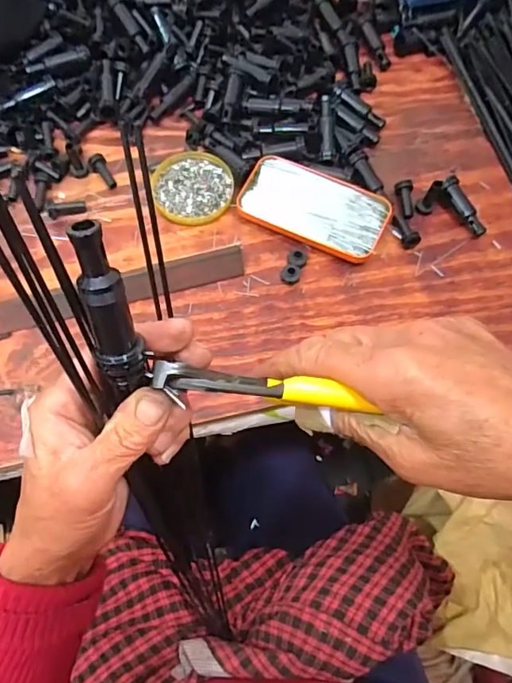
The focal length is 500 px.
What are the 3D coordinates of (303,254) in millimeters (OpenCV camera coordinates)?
(45, -84, 503)

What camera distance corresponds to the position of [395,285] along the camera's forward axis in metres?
0.504

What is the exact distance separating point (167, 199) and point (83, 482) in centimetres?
37.2

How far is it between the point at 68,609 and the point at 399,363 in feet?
0.726

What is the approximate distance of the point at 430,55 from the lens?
2.063ft

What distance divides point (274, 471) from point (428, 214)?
338 millimetres

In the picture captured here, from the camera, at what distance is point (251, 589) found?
520 mm

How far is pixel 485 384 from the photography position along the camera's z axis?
211 mm

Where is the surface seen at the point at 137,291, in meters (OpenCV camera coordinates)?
(-0.112, -0.046, 0.469)

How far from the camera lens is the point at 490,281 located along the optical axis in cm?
51.2

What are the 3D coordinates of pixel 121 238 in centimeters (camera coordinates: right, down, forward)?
(-13.9, -10.5, 51.8)

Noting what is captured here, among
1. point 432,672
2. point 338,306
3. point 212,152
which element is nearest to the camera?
point 338,306

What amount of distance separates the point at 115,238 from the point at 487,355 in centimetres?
39.9

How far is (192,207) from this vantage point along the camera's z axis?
52.9 cm

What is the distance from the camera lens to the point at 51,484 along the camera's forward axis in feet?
0.750

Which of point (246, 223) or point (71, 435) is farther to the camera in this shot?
point (246, 223)

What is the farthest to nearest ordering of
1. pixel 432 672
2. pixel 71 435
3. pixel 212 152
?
pixel 432 672, pixel 212 152, pixel 71 435

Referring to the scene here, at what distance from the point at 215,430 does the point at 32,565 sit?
240 millimetres

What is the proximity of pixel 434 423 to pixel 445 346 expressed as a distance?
0.035 metres

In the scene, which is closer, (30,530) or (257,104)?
(30,530)

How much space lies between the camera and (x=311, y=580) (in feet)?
1.606

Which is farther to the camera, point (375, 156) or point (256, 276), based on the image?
point (375, 156)

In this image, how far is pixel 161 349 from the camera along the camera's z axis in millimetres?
237
